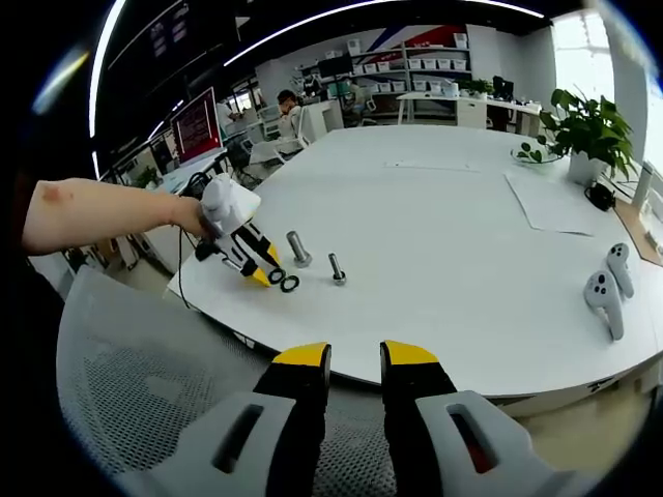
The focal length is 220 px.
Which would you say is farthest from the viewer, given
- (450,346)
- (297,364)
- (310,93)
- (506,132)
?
(310,93)

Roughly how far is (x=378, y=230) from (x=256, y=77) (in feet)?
21.365

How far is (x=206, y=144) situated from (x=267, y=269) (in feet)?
1.919

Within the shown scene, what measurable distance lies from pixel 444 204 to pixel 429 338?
1.008 feet

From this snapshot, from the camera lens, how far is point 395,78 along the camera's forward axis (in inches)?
153.47

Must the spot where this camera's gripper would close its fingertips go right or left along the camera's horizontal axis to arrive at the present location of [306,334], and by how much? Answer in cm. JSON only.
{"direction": "left", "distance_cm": 6.8}

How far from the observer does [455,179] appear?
20.19 inches

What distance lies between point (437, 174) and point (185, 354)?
2.376 feet

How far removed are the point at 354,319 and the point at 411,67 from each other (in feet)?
17.913

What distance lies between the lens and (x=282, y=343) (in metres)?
0.285

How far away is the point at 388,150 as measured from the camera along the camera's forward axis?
747 millimetres

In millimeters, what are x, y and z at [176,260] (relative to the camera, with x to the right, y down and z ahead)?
(-1745, 123, 1755)

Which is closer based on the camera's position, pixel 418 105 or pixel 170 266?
pixel 170 266

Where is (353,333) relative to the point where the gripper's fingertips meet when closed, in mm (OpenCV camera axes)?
(-2, 59, 150)

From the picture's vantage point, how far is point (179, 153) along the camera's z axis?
0.691m

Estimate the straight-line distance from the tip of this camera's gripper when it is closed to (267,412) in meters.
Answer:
0.084

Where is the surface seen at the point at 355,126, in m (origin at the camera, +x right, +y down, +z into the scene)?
(0.187, -2.467, 3.964)

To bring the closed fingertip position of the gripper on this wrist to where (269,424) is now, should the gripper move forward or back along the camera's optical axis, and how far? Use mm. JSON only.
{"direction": "back", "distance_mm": 81}

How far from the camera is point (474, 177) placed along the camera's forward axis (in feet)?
1.667

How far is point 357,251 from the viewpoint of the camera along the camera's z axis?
15.44 inches

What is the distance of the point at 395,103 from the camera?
4260 mm

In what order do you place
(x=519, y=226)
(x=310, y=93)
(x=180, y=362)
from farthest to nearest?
(x=310, y=93) → (x=519, y=226) → (x=180, y=362)

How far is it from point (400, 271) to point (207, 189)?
0.302 m

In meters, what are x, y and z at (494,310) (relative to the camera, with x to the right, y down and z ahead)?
(0.207, 0.086, 0.248)

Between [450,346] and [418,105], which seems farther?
[418,105]

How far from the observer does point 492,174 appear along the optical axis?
509mm

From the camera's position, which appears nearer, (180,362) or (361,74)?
(180,362)
